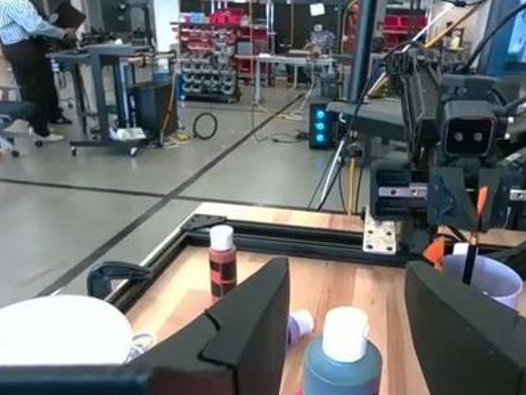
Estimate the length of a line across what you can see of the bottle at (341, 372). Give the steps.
Physical span ≈ 4.7 cm
Endpoints: (303, 371), (380, 374)
Apparent span = √((380 − 303)² + (374 − 371)²) = 77 px
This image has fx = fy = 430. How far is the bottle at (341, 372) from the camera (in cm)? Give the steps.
Depth = focal length × physical span / apparent span = 430 × 4.7 / 77 = 26.2 cm
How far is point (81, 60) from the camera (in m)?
3.703
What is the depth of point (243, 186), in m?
3.325
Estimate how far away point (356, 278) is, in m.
0.617
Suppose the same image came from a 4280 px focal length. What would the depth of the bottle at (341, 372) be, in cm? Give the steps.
Depth = focal length × physical span / apparent span = 4280 × 4.7 / 77 = 261.2 cm
